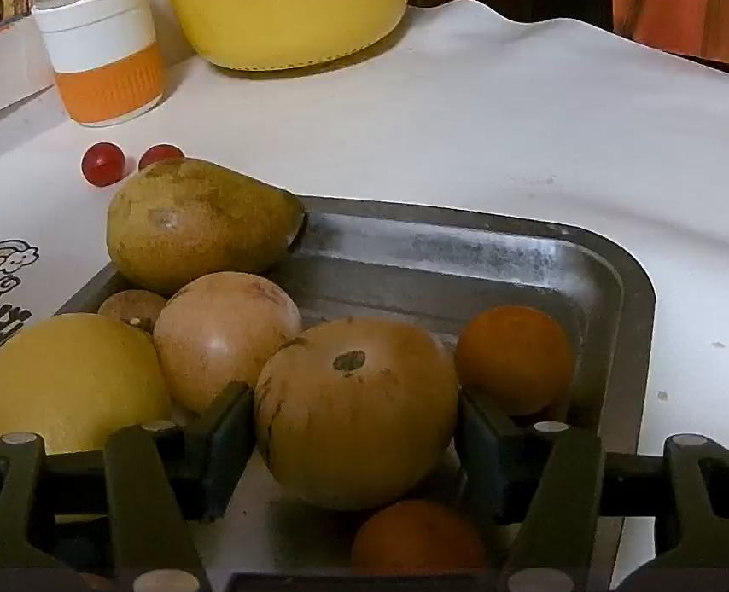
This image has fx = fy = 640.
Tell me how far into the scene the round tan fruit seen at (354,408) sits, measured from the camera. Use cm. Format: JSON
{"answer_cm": 12.8}
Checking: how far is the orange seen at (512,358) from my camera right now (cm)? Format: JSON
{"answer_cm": 16.8}
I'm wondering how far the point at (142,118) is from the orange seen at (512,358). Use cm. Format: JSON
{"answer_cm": 33.6}
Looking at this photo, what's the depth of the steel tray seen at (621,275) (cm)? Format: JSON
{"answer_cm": 19.8}
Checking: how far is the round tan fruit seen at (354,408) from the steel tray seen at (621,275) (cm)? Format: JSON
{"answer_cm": 11.5}
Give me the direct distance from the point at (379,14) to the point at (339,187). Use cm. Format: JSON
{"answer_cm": 17.3}
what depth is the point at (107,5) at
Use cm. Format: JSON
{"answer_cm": 35.4}
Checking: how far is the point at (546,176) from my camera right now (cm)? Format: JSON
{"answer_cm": 28.6}
